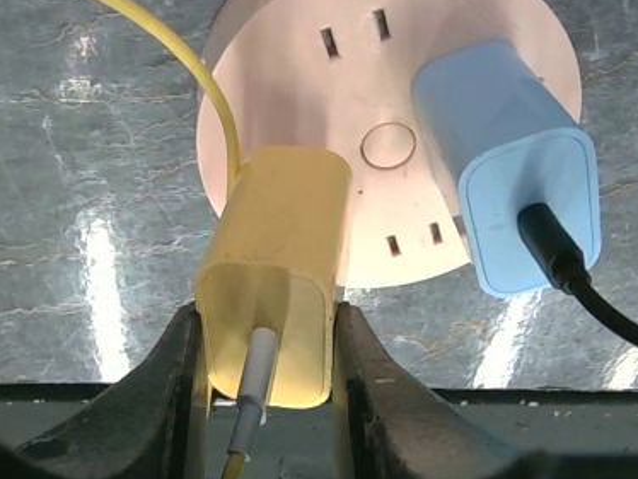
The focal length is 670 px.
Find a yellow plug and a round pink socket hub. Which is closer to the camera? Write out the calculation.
Yellow plug: pixel (268, 268), depth ≈ 12.3 cm
Round pink socket hub: pixel (323, 41), depth ≈ 15.5 cm
Depths: 12.3 < 15.5
Closer to the camera: yellow plug
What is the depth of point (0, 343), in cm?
25.5
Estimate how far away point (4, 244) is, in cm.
22.4
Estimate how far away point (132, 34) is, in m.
0.181
